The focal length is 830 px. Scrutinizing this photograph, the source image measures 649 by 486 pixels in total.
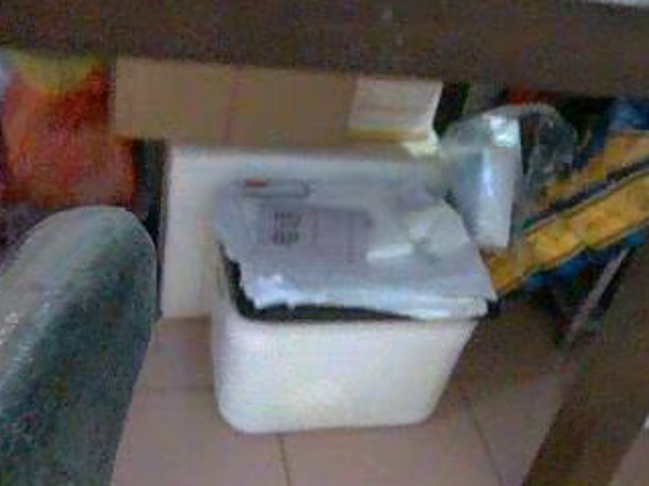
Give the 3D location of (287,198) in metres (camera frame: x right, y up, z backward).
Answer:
(-0.046, 0.058, -1.045)

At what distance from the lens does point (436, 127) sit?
1.203 meters

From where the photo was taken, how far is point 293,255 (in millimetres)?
959

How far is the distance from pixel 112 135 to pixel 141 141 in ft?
0.192

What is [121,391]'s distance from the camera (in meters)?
0.091

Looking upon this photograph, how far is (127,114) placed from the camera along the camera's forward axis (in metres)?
1.011

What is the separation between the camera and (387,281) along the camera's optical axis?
95.6 cm

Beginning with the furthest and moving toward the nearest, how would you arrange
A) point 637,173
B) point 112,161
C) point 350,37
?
point 112,161, point 637,173, point 350,37

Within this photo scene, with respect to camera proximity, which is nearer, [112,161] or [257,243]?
[257,243]

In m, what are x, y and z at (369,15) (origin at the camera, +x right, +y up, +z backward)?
(0.029, 0.146, -0.515)

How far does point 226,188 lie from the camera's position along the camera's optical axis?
1059 mm

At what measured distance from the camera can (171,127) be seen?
1033mm

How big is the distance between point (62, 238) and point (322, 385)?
3.171 ft

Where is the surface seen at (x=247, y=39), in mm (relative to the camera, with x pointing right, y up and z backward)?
(-48, 128, -511)

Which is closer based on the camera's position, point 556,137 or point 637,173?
point 637,173

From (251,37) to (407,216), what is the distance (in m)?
0.567

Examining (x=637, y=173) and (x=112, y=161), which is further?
(x=112, y=161)

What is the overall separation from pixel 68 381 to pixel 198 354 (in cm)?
112.4

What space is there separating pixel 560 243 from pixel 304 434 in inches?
16.72

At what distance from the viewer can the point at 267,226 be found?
0.991m

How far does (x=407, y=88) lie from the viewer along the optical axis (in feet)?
3.615

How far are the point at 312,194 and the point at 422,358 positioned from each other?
25.2 centimetres

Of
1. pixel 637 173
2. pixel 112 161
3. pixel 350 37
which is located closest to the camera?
pixel 350 37
